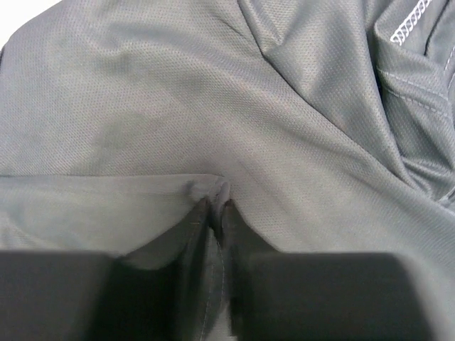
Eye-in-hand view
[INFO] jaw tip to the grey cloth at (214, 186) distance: 0.01 m.
